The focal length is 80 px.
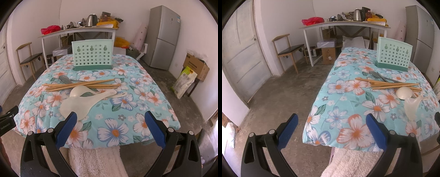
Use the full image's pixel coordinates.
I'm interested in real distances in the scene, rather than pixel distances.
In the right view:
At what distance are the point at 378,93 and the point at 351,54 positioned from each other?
0.308m

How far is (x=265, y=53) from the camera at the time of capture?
1.022 m

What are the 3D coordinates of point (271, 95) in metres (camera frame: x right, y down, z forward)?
(-0.847, 0.053, 0.978)

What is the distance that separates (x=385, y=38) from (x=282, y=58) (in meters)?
1.529

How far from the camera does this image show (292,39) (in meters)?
1.350

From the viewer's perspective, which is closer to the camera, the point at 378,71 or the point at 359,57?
the point at 378,71

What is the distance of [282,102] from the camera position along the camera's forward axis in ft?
2.869

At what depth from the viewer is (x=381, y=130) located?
6.7 centimetres

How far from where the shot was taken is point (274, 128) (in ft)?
2.110

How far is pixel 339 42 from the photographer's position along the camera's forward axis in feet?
4.336

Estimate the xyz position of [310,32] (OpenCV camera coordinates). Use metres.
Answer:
(-0.517, -1.516, 1.695)

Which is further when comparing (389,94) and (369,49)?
(369,49)

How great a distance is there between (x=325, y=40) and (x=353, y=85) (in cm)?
130.3

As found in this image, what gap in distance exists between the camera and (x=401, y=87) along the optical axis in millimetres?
196

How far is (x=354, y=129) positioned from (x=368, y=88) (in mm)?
123

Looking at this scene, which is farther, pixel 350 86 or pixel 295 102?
pixel 295 102

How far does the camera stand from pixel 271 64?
117.9 centimetres
